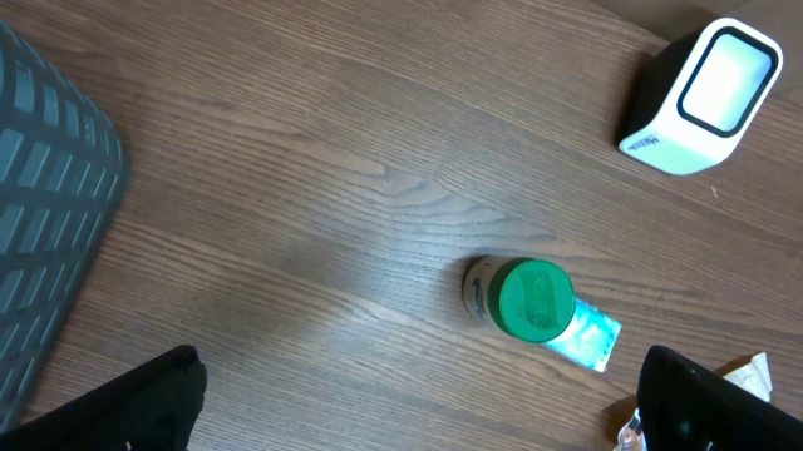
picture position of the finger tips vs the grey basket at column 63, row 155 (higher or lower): Lower.
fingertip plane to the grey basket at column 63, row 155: 15 cm.
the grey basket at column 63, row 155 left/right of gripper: Left.
